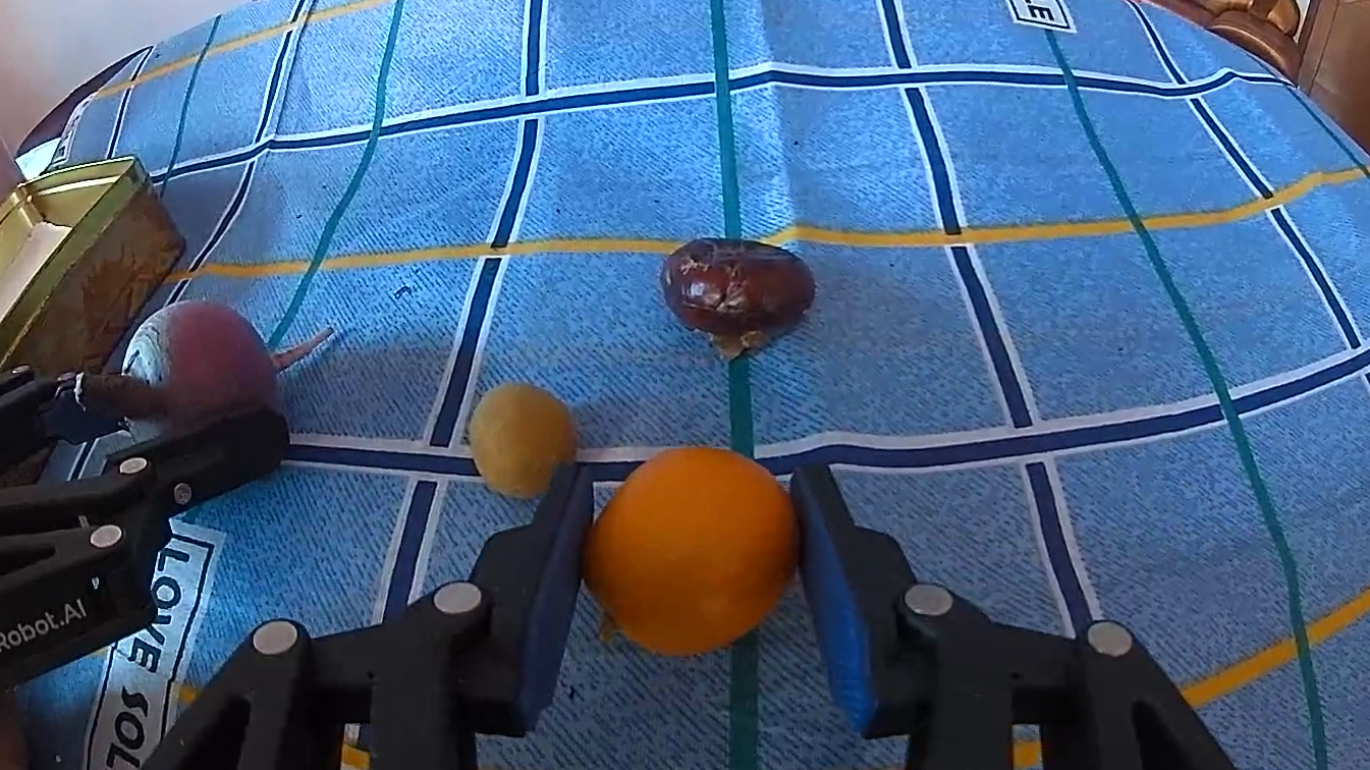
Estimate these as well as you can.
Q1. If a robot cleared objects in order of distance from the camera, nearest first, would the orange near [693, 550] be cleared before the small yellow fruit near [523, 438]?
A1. yes

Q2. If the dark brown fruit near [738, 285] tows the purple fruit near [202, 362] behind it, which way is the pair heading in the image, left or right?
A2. right

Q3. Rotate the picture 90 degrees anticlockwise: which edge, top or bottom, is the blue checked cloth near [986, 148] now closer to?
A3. top

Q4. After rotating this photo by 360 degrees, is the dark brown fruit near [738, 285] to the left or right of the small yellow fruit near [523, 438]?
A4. right

